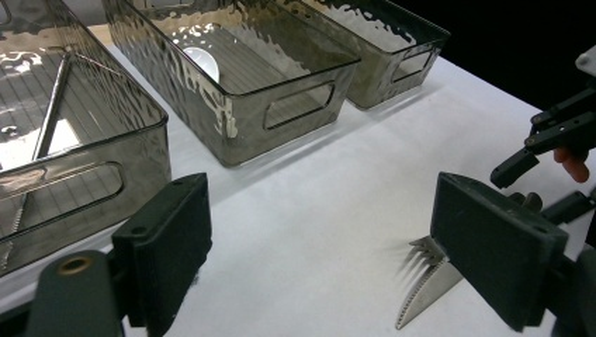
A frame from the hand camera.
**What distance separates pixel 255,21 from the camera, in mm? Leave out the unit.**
394

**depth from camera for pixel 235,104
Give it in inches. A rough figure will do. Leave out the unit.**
9

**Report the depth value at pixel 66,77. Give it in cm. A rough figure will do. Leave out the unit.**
30

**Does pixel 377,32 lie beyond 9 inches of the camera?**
Yes

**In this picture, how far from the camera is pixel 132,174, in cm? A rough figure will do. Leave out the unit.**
19

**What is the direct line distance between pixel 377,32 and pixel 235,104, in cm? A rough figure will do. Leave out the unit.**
35

